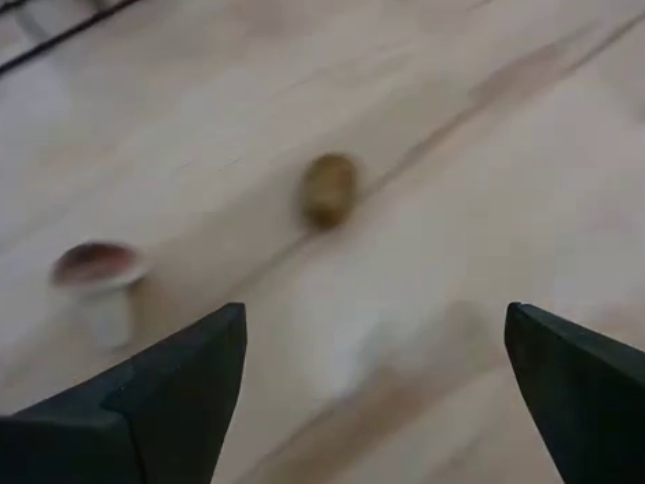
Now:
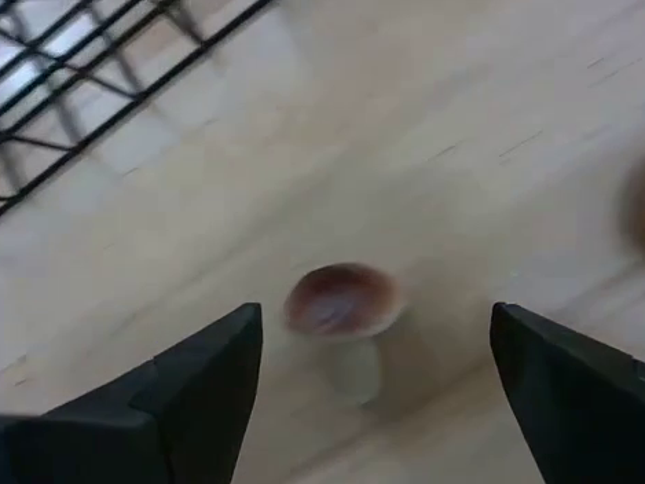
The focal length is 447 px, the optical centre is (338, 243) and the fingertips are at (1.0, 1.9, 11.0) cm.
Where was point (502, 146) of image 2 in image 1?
[219, 164]
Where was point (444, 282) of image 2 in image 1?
[179, 251]
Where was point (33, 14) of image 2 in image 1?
out of view
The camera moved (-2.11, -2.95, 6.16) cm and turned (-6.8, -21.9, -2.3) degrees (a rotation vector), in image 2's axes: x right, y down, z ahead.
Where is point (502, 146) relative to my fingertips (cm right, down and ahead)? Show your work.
In image 1: (219, 164)
Lens distortion: small
With the camera's turn undone = (219, 164) rotated by (6.8, 21.9, 2.3) degrees = (396, 109)
Shift in x = 396 - 502 = -106 px
Pixels from centre = 396 - 338 = 58 px
Depth = (focal length * move right - pixels from centre * move ahead) / shift = (447 * (-2.11) - 58 * 6.16) / (-106) = (-943.17 - 357.28) / (-106) = -1300.45 / (-106) = 12.3 cm
Right of the camera = (x - centre x) * depth / focal length = (502 - 338) * 12.3 / 447 = 4.5 cm
Down from the camera = (y - centre y) * depth / focal length = (146 - 243) * 12.3 / 447 = -2.7 cm
From the fingertips = (right, down, depth) - fingertips = (4.5, -2.7, 12.3) - (1.0, 1.9, 11.0) = (3.5, -4.6, 1.3) cm
Between the fingers? no
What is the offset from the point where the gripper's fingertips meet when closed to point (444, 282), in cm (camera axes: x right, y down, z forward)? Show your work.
In image 1: (179, 251)
Lens distortion: small
With the camera's turn undone = (179, 251) rotated by (6.8, 21.9, 2.3) degrees = (357, 196)
Shift in x = 357 - 444 = -87 px
Pixels from centre = 357 - 338 = 19 px
Depth = (focal length * move right - pixels from centre * move ahead) / shift = (447 * (-2.11) - 19 * 6.16) / (-87) = (-943.17 - 117.04) / (-87) = -1060.21 / (-87) = 12.2 cm
Right of the camera = (x - centre x) * depth / focal length = (444 - 338) * 12.2 / 447 = 2.9 cm
Down from the camera = (y - centre y) * depth / focal length = (282 - 243) * 12.2 / 447 = 1.1 cm
From the fingertips = (right, down, depth) - fingertips = (2.9, 1.1, 12.2) - (1.0, 1.9, 11.0) = (1.9, -0.8, 1.2) cm
Between the fingers? maybe
